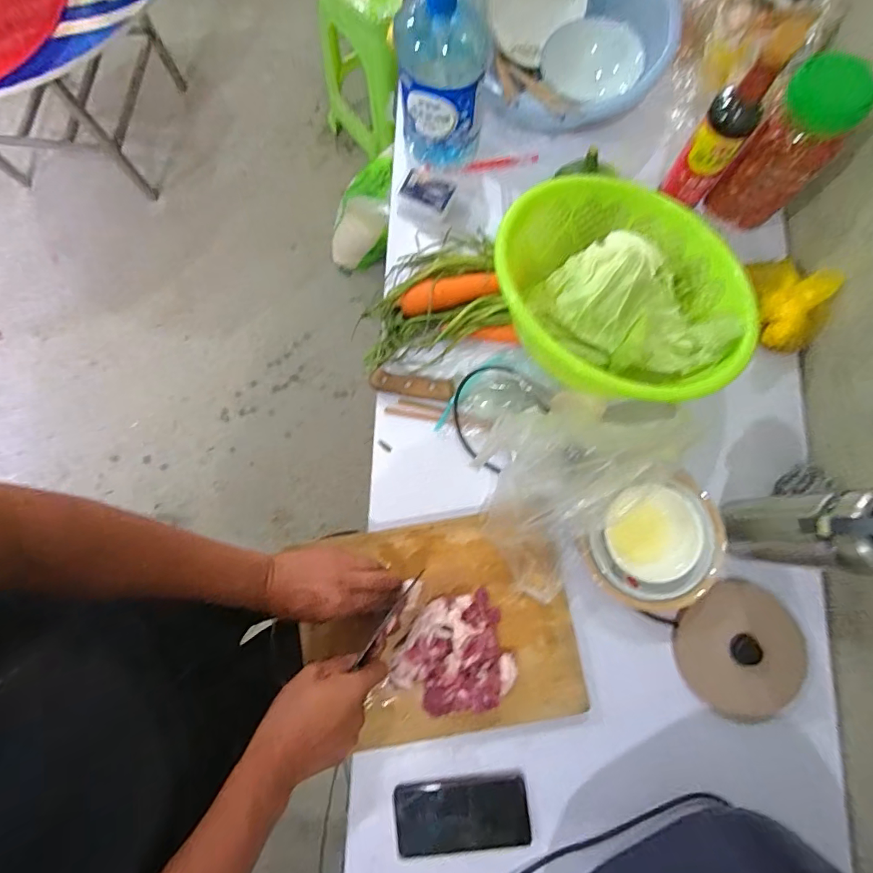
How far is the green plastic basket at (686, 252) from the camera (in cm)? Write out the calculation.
Edges: (499, 285), (752, 287)
Actual size ≈ 31.5 cm
Size in pixels = √((752 - 499)² + (287 - 285)²) = 253 px
Focal length ≈ 470 px
Depth = focal length × actual size / size in pixels = 470 × 31.5 / 253 = 58.5 cm
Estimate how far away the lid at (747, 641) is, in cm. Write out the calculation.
Edges: (739, 579), (739, 721)
Actual size ≈ 17.9 cm
Size in pixels = 721 - 579 = 142 px
Depth = focal length × actual size / size in pixels = 470 × 17.9 / 142 = 59.2 cm
